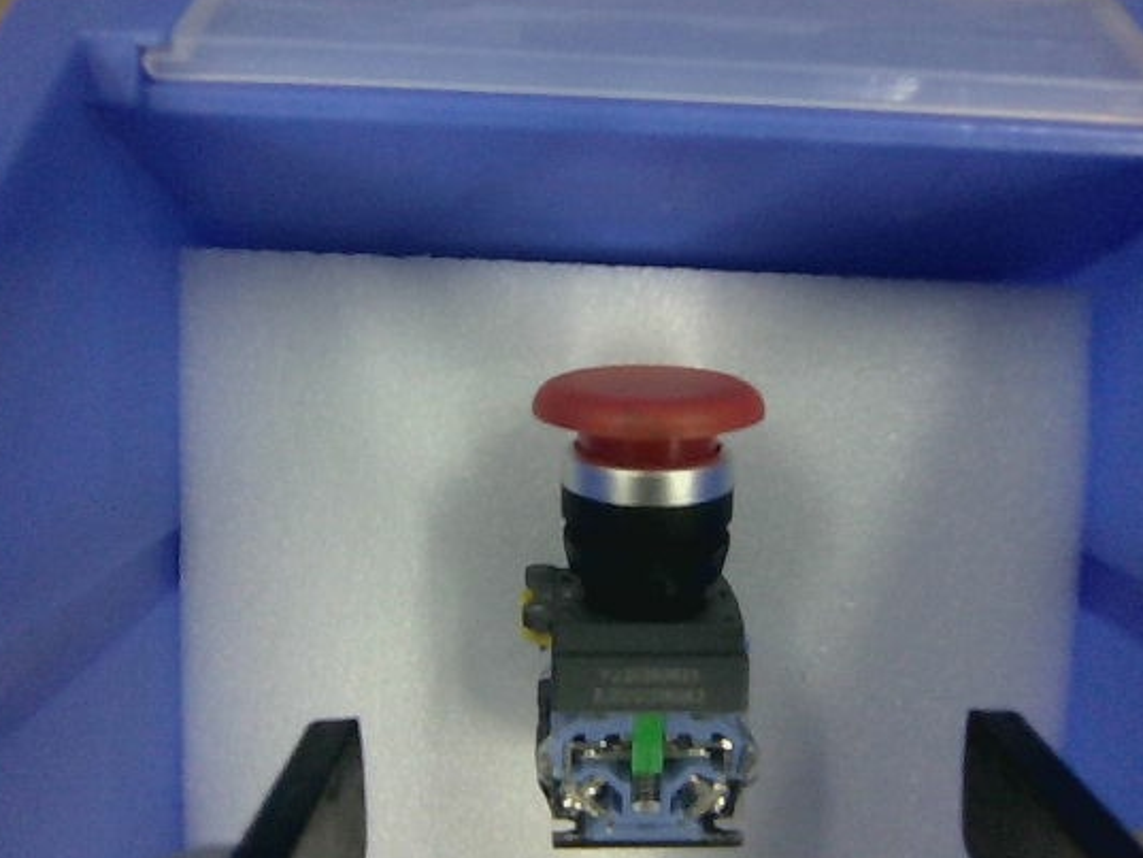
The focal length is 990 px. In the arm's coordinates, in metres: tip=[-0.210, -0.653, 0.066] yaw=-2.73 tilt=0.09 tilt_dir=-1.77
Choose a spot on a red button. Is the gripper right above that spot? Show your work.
Red button: pixel (635, 414)
Spot straight below the gripper: (658, 737)
Error right in the picture ≈ -0.002 m
Error up in the picture ≈ 0.052 m
Picture right, in the arm's axes = (cos(yaw), sin(yaw)) = (cos(-2.73), sin(-2.73)) = (-0.916, -0.400)
Picture up, in the arm's axes = (-sin(yaw), cos(yaw)) = (0.400, -0.916)
Move = error right · picture right + error up · picture up = -0.002 · (-0.916, -0.400) + 0.052 · (0.400, -0.916) = (0.023, -0.047) m
Target = tip + move = (-0.210, -0.653) + (0.023, -0.047) = (-0.187, -0.700) m
Length of the move = √(0.023² + (-0.047)²) = 0.052 m
Lined up (within 0.02 m)? 0.052 ≥ 0.02, so no
